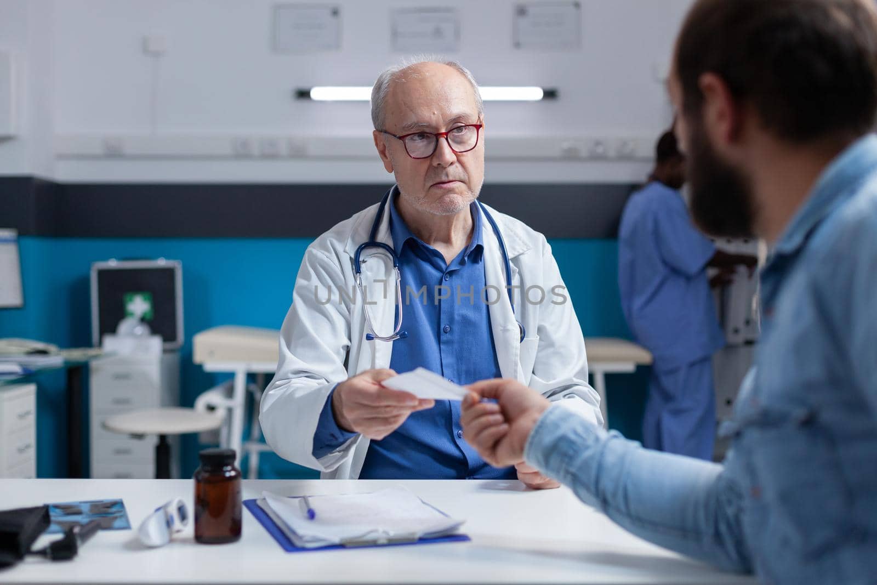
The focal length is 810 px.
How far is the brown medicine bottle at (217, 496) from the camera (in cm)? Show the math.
Edge pixels: (218, 448), (217, 544)
Real span ≈ 12.7 cm
Span in the image = sqrt((218 - 217)^2 + (544 - 448)^2) = 96 px
Depth = focal length * real span / span in the image = 810 * 12.7 / 96 = 107.2 cm
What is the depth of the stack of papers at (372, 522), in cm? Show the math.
Edge pixels: (276, 524), (457, 519)
Real span ≈ 25.6 cm
Span in the image = sqrt((457 - 276)^2 + (524 - 519)^2) = 181 px
Depth = focal length * real span / span in the image = 810 * 25.6 / 181 = 114.6 cm
